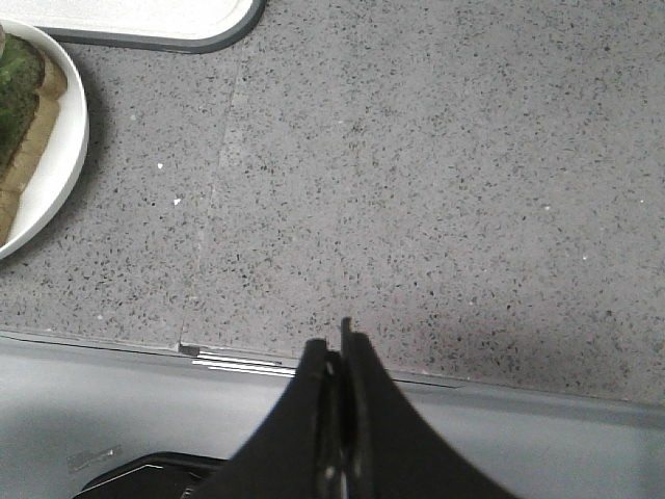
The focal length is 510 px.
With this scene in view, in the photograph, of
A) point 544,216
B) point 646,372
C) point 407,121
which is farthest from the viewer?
point 407,121

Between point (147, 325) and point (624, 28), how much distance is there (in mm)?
353

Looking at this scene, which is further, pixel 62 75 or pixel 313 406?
pixel 62 75

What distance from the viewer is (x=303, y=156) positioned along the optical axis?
0.320 meters

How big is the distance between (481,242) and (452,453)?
23.7 centimetres

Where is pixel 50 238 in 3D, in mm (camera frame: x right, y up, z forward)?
(-168, -1, 311)

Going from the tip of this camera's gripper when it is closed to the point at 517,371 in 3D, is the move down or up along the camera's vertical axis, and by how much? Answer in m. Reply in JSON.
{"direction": "down", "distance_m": 0.038}

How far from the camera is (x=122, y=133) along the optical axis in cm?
33.2

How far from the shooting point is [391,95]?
0.330 m

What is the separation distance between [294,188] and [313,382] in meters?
0.229

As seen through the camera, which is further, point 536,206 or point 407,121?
point 407,121

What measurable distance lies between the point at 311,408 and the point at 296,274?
0.699 ft

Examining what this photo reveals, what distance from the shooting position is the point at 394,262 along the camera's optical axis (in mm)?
294

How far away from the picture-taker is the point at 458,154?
0.314 meters

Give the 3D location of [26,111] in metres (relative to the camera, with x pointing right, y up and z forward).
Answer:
(-0.184, 0.077, 0.315)

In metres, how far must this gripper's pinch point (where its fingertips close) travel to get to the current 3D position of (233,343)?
0.179

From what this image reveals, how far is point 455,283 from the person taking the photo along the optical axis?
11.34 inches

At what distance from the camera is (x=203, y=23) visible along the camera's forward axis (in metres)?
0.348

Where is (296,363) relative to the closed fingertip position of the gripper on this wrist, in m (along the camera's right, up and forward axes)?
(-0.021, -0.038, 0.170)

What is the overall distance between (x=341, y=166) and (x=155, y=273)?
128 millimetres

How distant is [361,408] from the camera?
0.083m

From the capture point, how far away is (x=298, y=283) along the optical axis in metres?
0.293

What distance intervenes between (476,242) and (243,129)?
0.527 feet

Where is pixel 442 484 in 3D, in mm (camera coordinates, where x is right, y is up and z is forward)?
(14, -30, 62)

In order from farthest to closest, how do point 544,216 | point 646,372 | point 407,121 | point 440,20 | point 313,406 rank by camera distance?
point 440,20, point 407,121, point 544,216, point 646,372, point 313,406

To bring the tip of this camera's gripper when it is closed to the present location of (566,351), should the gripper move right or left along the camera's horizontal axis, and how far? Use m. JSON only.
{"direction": "right", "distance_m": 0.122}

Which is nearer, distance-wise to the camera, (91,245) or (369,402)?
(369,402)
